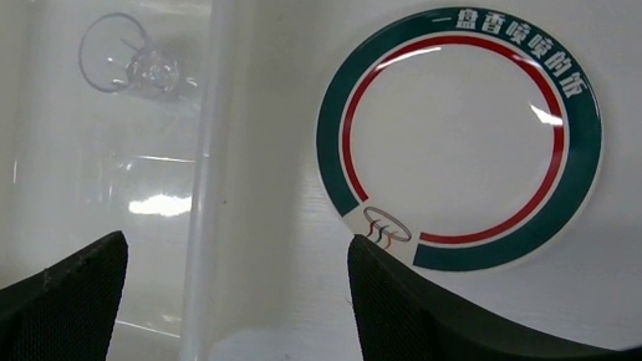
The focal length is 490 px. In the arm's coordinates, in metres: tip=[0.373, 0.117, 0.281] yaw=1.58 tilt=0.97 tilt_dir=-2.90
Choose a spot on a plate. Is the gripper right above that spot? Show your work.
Plate: pixel (460, 128)
Spot straight below the gripper: (351, 222)
Offset right in the image ≈ 0.083 m
Offset up in the image ≈ 0.071 m
Image right, in the arm's axes = (cos(yaw), sin(yaw)) = (cos(1.58), sin(1.58)) = (-0.009, 1.000)
Image up, in the arm's axes = (-sin(yaw), cos(yaw)) = (-1.000, -0.009)
Move = offset right × image right + offset up × image up = 0.083 × (-0.009, 1.000) + 0.071 × (-1.000, -0.009) = (-0.072, 0.082) m
Goal = tip + move = (0.373, 0.117) + (-0.072, 0.082) = (0.301, 0.199) m
Distance to move = √((-0.072)² + 0.082²) = 0.109 m
Lined up (within 0.02 m)? 0.109 ≥ 0.02, so no
